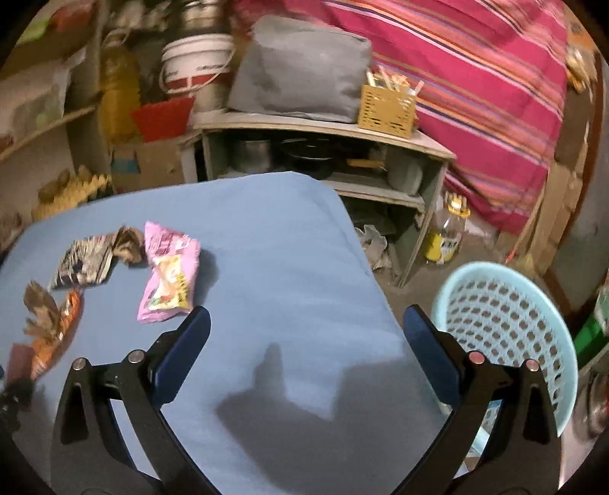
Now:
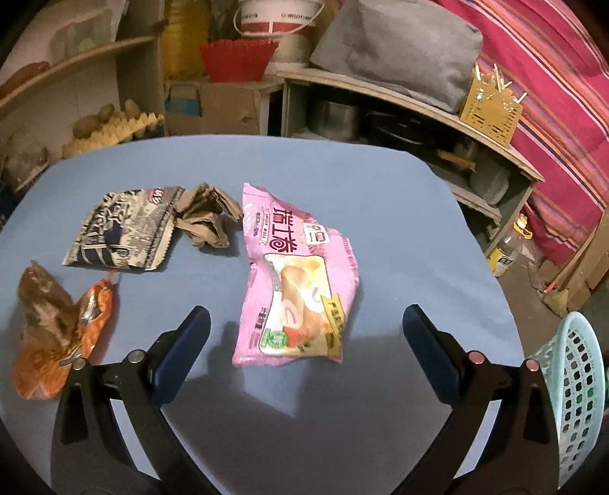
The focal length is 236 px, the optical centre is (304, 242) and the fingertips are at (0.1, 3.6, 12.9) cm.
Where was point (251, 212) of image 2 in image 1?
[148, 237]
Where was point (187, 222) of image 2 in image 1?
[117, 250]
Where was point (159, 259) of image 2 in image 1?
[103, 276]
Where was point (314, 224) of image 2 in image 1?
[185, 238]
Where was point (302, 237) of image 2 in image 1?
[174, 246]
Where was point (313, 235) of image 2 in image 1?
[181, 243]
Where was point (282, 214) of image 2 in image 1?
[167, 236]
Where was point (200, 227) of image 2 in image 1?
[124, 251]
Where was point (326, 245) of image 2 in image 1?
[186, 248]
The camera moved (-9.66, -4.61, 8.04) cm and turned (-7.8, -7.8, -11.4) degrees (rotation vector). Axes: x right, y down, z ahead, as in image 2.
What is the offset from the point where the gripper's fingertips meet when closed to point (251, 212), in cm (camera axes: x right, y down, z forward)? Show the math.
Same point in image 1: (148, 237)
Lens distortion: too large to triangulate
Depth by eye ≈ 15.2 cm
Right of the camera = (x - centre x) × depth / focal length = (251 - 304) × 15.2 / 236 = -3.4 cm
Down from the camera = (y - centre y) × depth / focal length = (212 - 242) × 15.2 / 236 = -1.9 cm
Offset = (right, down, depth) - fingertips = (-3.4, -1.9, 15.2) - (0.1, 3.6, 12.9) = (-3.5, -5.5, 2.3) cm
Would closing now pinch that exact spot? no
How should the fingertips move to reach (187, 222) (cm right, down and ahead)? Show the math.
Same point in image 1: (117, 250)
Lens distortion: too large to triangulate
Depth by eye ≈ 15.0 cm
Right of the camera ≈ -8.1 cm
Down from the camera ≈ -1.4 cm
Offset = (right, down, depth) - fingertips = (-8.1, -1.4, 15.0) - (0.1, 3.6, 12.9) = (-8.2, -5.0, 2.1) cm
Would closing now pinch that exact spot? no
